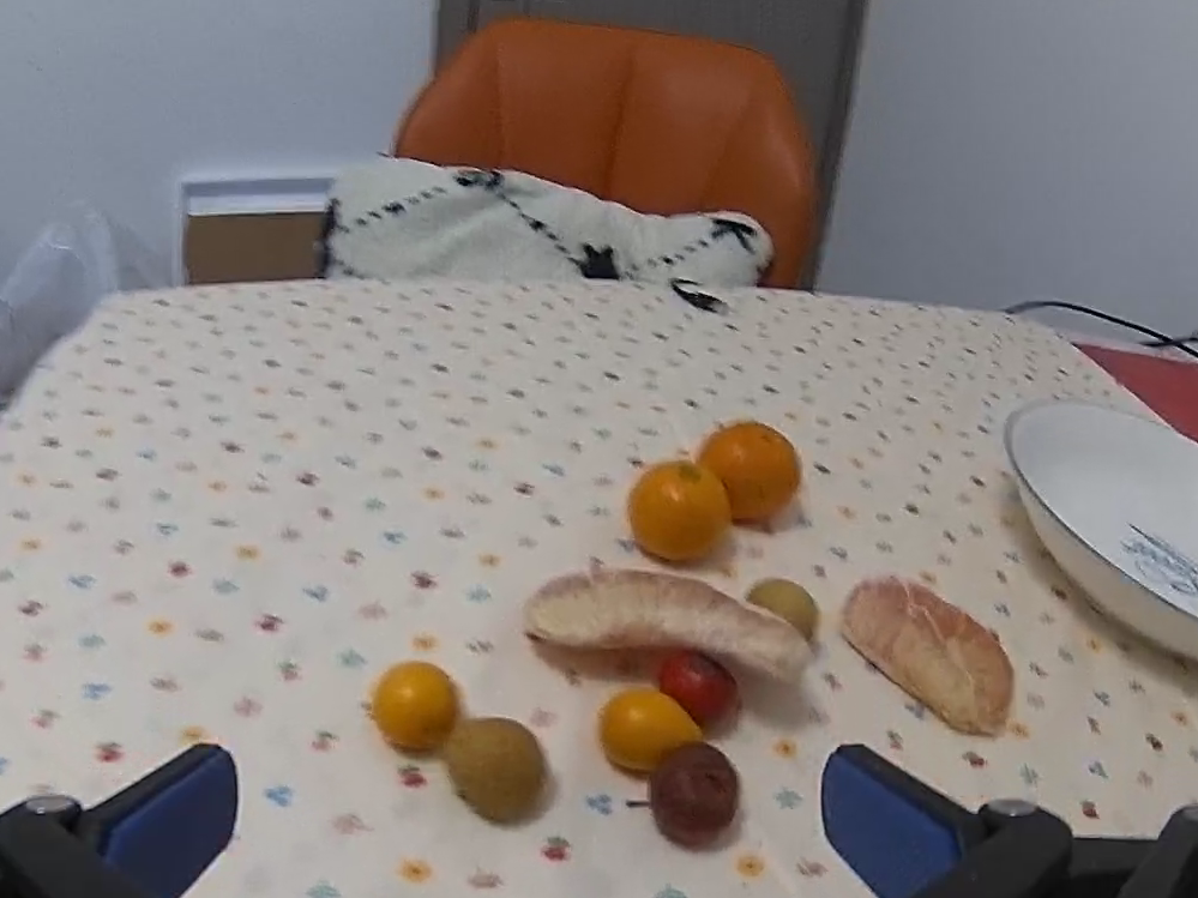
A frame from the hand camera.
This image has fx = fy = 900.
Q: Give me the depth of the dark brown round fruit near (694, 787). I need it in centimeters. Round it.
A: Approximately 23 cm.
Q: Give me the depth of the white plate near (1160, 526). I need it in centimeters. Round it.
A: Approximately 39 cm.
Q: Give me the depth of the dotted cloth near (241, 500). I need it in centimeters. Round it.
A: Approximately 35 cm.
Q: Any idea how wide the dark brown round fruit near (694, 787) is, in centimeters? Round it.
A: Looks like 3 cm.
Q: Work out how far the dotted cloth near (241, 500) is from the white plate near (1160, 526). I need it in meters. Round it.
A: I'd say 0.45 m.
